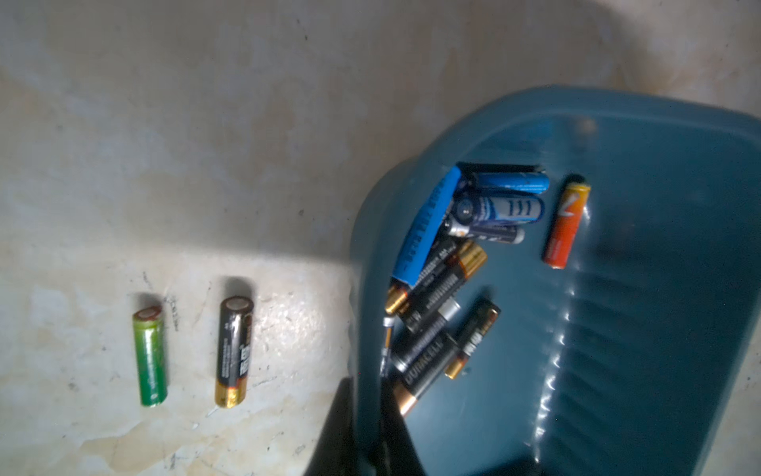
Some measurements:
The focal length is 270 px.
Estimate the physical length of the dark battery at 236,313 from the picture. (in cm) The real-world length of the dark battery at 236,313 comes to approximately 5.2 cm.
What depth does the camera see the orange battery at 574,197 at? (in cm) The picture puts the orange battery at 574,197 at a depth of 13.8 cm.
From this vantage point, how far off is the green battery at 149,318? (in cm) The green battery at 149,318 appears at a camera distance of 11.2 cm.
